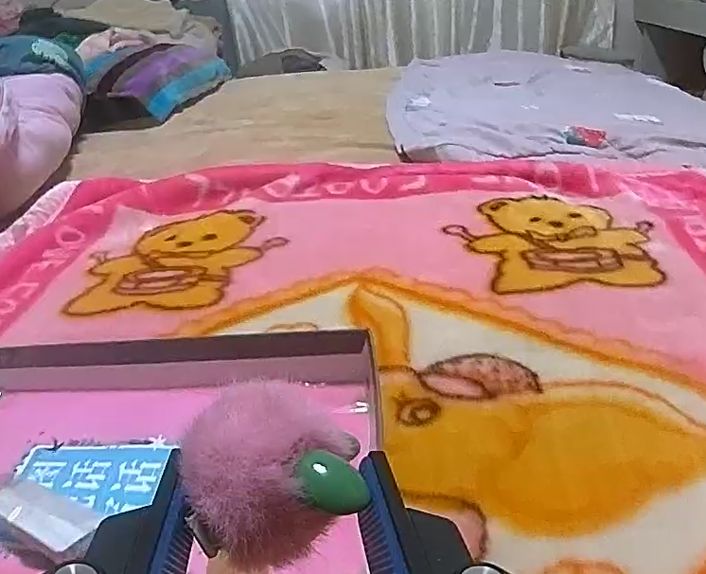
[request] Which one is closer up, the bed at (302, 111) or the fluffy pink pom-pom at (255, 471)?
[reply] the fluffy pink pom-pom
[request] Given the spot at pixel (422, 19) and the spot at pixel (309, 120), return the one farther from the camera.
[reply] the spot at pixel (422, 19)
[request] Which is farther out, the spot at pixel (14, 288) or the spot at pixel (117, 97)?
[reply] the spot at pixel (117, 97)
